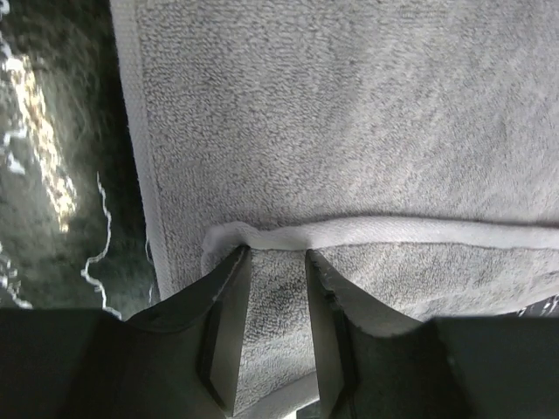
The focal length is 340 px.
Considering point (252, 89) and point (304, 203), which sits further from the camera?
point (304, 203)

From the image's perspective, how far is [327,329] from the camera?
7.0 centimetres

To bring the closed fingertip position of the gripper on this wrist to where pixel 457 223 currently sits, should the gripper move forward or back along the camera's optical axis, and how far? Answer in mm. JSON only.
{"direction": "forward", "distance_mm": 37}

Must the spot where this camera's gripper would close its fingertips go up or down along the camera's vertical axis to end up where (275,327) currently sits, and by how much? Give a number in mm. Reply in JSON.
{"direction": "down", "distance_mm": 38}

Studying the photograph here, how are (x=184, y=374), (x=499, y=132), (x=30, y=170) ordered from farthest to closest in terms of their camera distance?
(x=499, y=132), (x=30, y=170), (x=184, y=374)

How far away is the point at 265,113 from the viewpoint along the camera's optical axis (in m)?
0.122

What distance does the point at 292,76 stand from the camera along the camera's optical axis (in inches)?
4.71

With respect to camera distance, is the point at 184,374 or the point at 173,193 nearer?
the point at 184,374

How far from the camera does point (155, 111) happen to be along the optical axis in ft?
0.361

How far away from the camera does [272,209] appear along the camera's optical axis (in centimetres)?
14.1

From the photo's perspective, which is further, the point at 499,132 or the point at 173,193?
the point at 499,132

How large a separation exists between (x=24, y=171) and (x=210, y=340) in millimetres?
88

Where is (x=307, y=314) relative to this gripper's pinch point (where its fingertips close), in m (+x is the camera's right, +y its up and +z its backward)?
(0.015, -0.033, -0.024)

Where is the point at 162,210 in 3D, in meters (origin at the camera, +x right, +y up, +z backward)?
(-0.044, 0.001, -0.126)

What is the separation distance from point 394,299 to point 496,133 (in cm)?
10.2

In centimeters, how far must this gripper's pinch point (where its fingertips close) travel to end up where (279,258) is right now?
0.4

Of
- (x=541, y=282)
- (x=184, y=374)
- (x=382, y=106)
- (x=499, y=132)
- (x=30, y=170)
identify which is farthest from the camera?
(x=541, y=282)

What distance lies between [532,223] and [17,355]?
0.866 feet

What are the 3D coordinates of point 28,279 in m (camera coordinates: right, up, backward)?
(-0.093, -0.025, -0.124)

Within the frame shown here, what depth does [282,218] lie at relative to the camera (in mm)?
145

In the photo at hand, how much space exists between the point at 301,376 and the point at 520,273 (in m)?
0.169

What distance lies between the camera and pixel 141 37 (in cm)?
9.9

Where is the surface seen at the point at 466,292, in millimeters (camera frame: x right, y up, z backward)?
(121, -52, -220)

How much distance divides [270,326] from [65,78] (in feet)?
0.427

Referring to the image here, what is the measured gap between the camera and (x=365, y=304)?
0.085 m

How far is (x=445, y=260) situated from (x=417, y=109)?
0.311ft

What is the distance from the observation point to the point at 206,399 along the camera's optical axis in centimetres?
7.3
